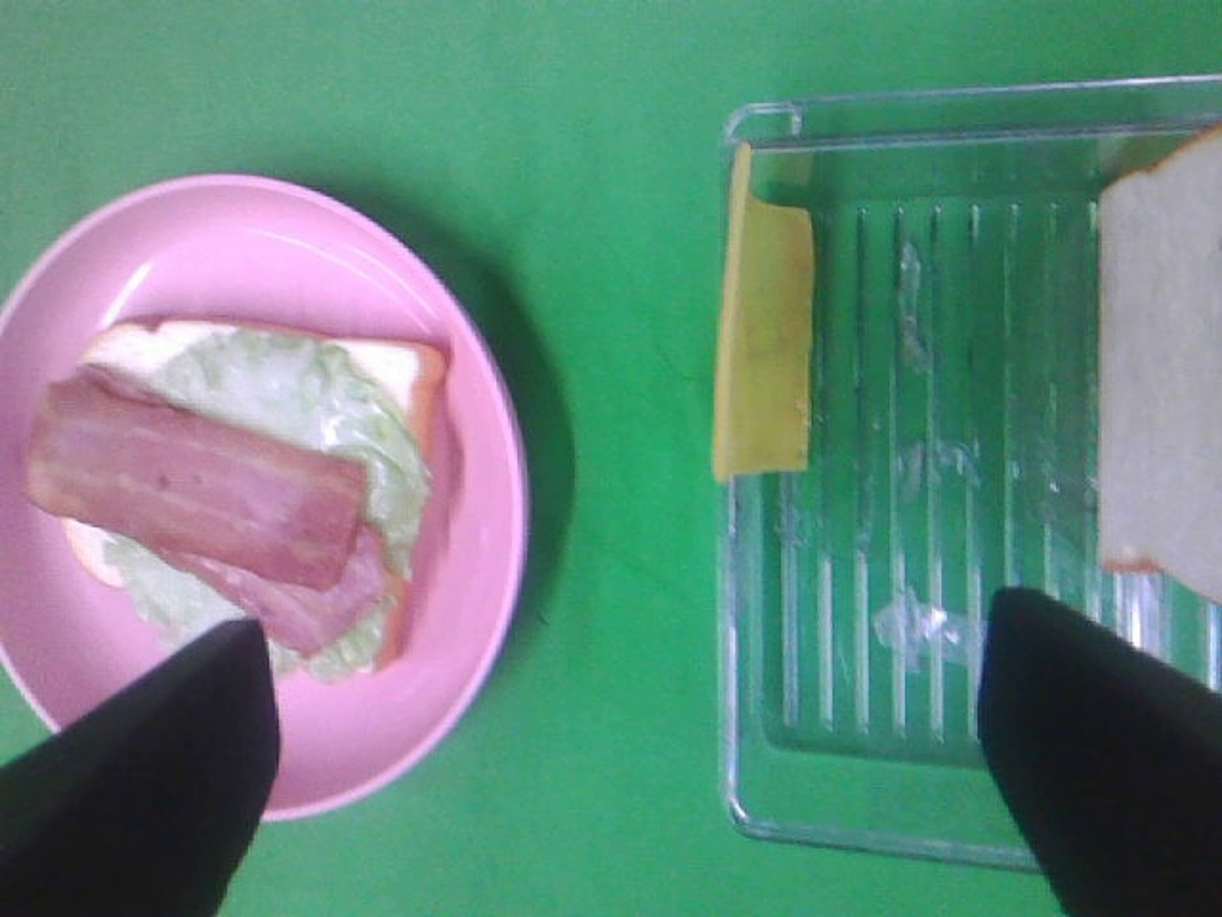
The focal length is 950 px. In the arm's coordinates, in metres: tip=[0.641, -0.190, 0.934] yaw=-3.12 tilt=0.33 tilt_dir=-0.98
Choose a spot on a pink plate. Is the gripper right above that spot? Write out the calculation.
Pink plate: pixel (214, 247)
Spot straight below the gripper: (704, 467)
Error right in the image ≈ -0.173 m
Error up in the image ≈ 0.072 m
Image right, in the arm's axes = (cos(yaw), sin(yaw)) = (cos(-3.12), sin(-3.12)) = (-1.000, -0.022)
Image up, in the arm's axes = (-sin(yaw), cos(yaw)) = (0.022, -1.000)
Move = error right * image right + error up * image up = -0.173 * (-1.000, -0.022) + 0.072 * (0.022, -1.000) = (0.175, -0.068) m
New position = tip + move = (0.641, -0.190) + (0.175, -0.068) = (0.816, -0.258) m
Length of the move = sqrt(0.175^2 + (-0.068)^2) = 0.188 m
Lined up (within 0.02 m)? 0.188 >= 0.02, so no
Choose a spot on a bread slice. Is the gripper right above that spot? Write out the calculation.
Bread slice: pixel (1159, 214)
Spot straight below the gripper: (704, 467)
Error right in the image ≈ 0.114 m
Error up in the image ≈ 0.074 m
Image right, in the arm's axes = (cos(yaw), sin(yaw)) = (cos(-3.12), sin(-3.12)) = (-1.000, -0.022)
Image up, in the arm's axes = (-sin(yaw), cos(yaw)) = (0.022, -1.000)
Move = error right * image right + error up * image up = 0.114 * (-1.000, -0.022) + 0.074 * (0.022, -1.000) = (-0.112, -0.077) m
New position = tip + move = (0.641, -0.190) + (-0.112, -0.077) = (0.529, -0.267) m
Length of the move = sqrt((-0.112)^2 + (-0.077)^2) = 0.136 m
Lined up (within 0.02 m)? 0.136 >= 0.02, so no
